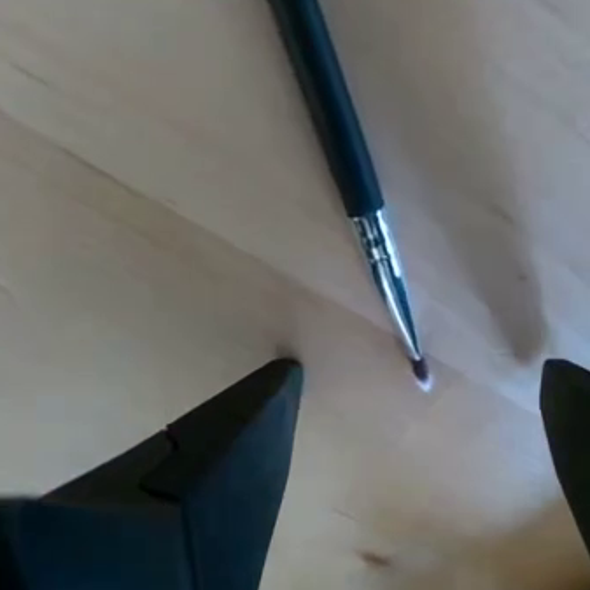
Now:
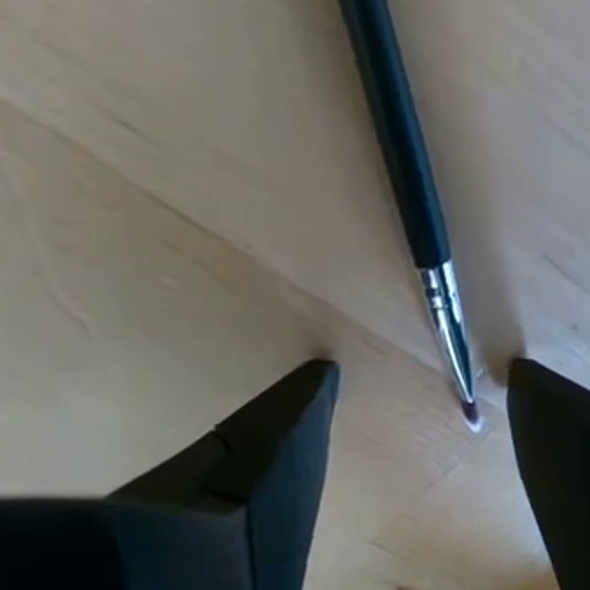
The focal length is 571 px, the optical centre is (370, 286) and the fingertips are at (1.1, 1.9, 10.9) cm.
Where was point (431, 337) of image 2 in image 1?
[375, 294]
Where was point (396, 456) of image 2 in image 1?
[350, 420]
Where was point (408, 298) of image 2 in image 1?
[352, 257]
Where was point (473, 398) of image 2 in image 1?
[421, 355]
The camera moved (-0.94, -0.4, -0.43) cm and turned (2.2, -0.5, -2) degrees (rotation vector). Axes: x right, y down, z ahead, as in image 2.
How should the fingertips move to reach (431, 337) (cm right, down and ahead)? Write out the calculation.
Match in image 1: (375, 294)
Lens distortion: small
Corrected for the turn = (375, 294) rotated by (-2.2, 0.5, 2) degrees = (379, 316)
Disparity in x = 379 - 431 = -52 px
Pixels from centre = 379 - 370 = 9 px
Depth = (focal length * move right - pixels from centre * move ahead) / disparity = (571 * (-0.94) - 9 * (-0.43)) / (-52) = (-536.74 - (-3.87)) / (-52) = -532.87 / (-52) = 10.2 cm
Right of the camera = (x - centre x) * depth / focal length = (431 - 370) * 10.2 / 571 = 1.1 cm
Down from the camera = (y - centre y) * depth / focal length = (337 - 286) * 10.2 / 571 = 0.9 cm
From the fingertips = (right, down, depth) - fingertips = (1.1, 0.9, 10.2) - (1.1, 1.9, 10.9) = (0.0, -1.0, -0.7) cm
Between the fingers? maybe
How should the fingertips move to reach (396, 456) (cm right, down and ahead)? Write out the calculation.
Match in image 1: (350, 420)
Lens distortion: small
Corrected for the turn = (350, 420) rotated by (-2.2, 0.5, 2) degrees = (350, 443)
Disparity in x = 350 - 396 = -46 px
Pixels from centre = 350 - 370 = -20 px
Depth = (focal length * move right - pixels from centre * move ahead) / disparity = (571 * (-0.94) - (-20) * (-0.43)) / (-46) = (-536.74 - 8.6) / (-46) = -545.34 / (-46) = 11.9 cm
Right of the camera = (x - centre x) * depth / focal length = (396 - 370) * 11.9 / 571 = 0.5 cm
Down from the camera = (y - centre y) * depth / focal length = (456 - 286) * 11.9 / 571 = 3.5 cm
From the fingertips = (right, down, depth) - fingertips = (0.5, 3.5, 11.9) - (1.1, 1.9, 10.9) = (-0.6, 1.6, 1.0) cm
Between the fingers? no
